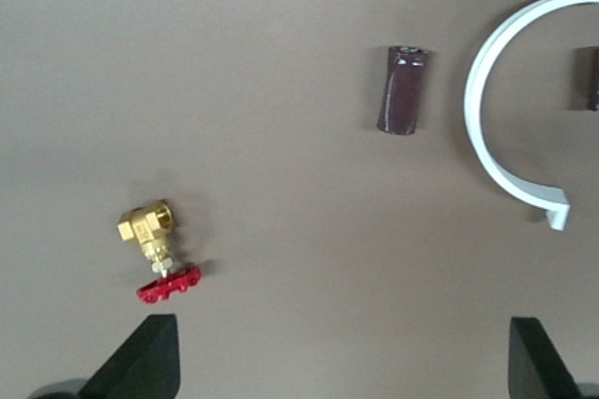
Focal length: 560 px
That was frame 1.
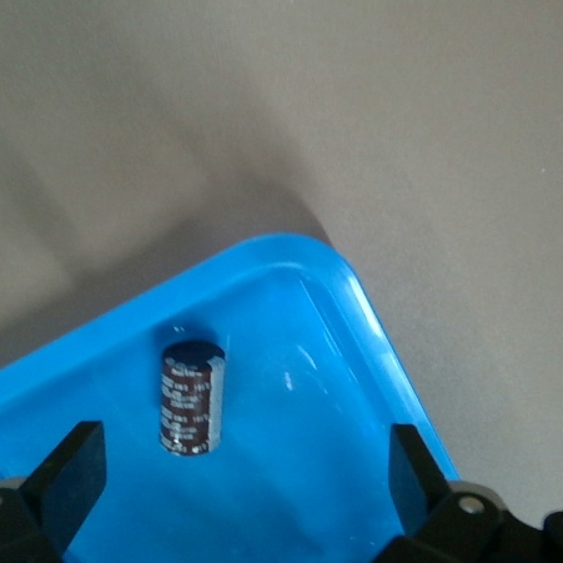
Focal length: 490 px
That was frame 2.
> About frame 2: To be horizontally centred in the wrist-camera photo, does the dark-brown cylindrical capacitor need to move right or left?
right
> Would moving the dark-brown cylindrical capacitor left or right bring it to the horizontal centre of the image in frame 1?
left
